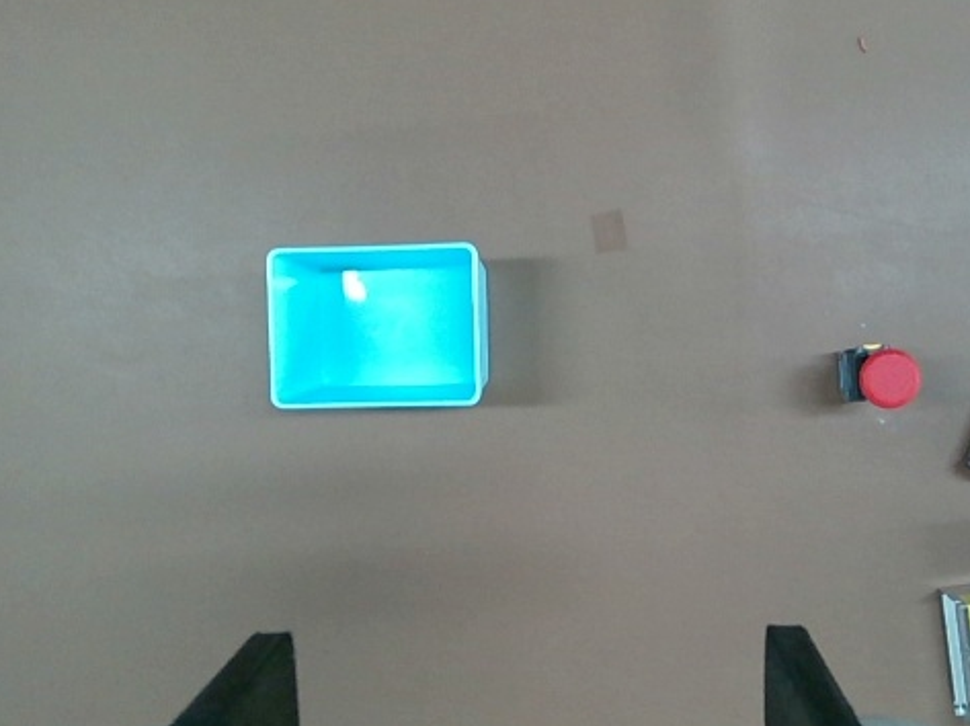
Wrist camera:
* **the red cap at pixel (891, 374) offset left or right of the fingertips:** right: 20.6 centimeters
* **the red cap at pixel (891, 374) forward offset from the fingertips along the tool axis:** 34.8 centimeters
* **vertical fingertip jog to the red cap at pixel (891, 374) in wrist frame:** up: 1.5 centimeters
